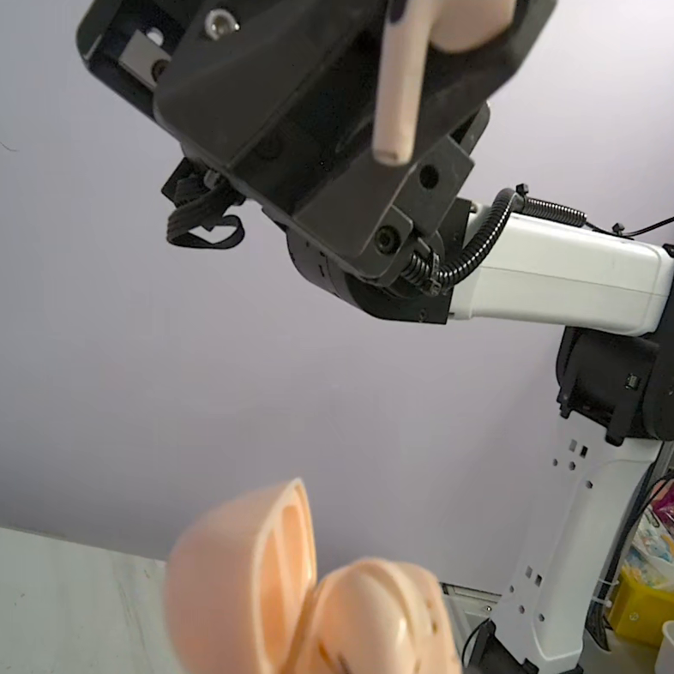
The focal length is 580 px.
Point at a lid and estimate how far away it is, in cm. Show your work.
Position in the image: (243, 560)
Endpoints: (166, 573), (304, 601)
Apparent size = sqrt((304 - 166)^2 + (601 - 573)^2) = 141 px
Real size: about 2.0 cm
Distance = focal length * real size / apparent size = 580 * 2.0 / 141 = 8.2 cm
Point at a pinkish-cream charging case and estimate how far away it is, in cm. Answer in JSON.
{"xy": [340, 656], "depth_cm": 7.3}
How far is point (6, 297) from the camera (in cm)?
66.9
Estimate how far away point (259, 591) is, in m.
0.08
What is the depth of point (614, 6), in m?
0.68
